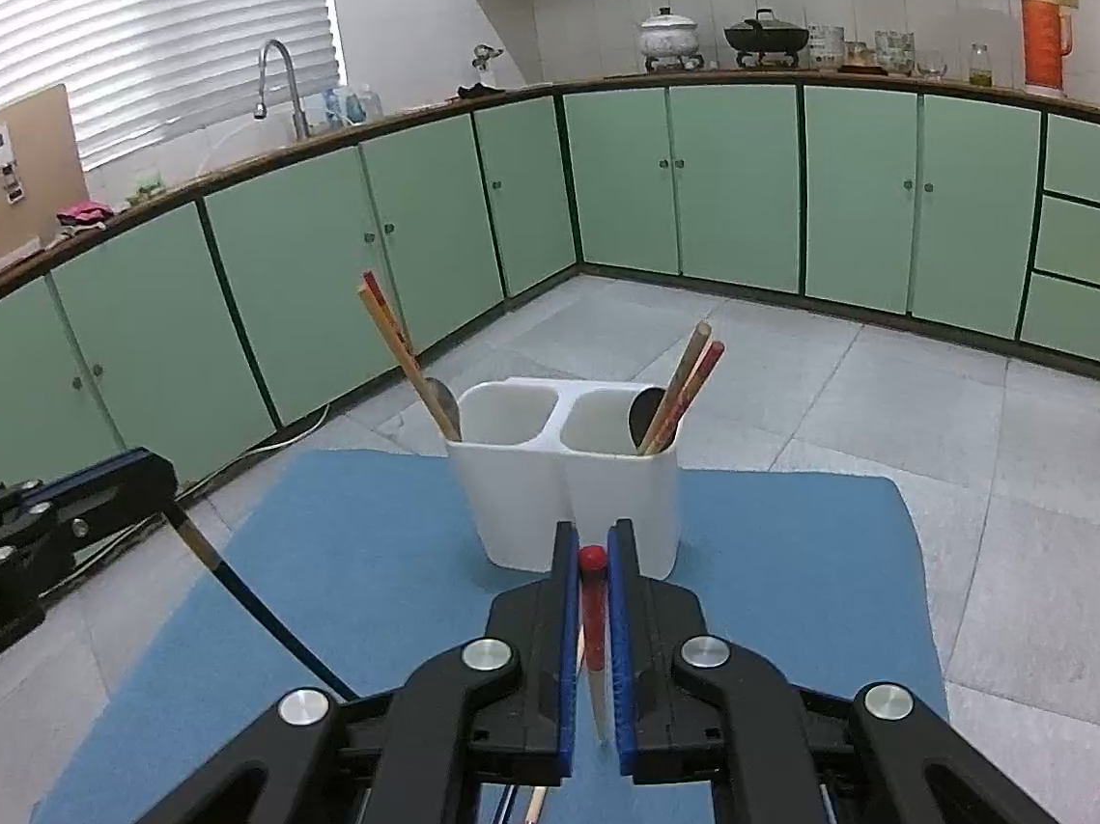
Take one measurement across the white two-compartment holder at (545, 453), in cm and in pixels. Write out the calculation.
Physical size ≈ 14.2 cm
Edges: (455, 471), (676, 482)
Apparent size = √((676 - 455)² + (482 - 471)²) = 221 px
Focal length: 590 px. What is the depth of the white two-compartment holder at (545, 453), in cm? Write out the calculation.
Depth = focal length × physical size / apparent size = 590 × 14.2 / 221 = 37.9 cm
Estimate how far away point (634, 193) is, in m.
2.092
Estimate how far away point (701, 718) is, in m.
0.067
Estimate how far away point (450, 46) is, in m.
2.193
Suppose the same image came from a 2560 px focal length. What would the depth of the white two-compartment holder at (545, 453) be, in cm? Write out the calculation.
Depth = focal length × physical size / apparent size = 2560 × 14.2 / 221 = 164.5 cm
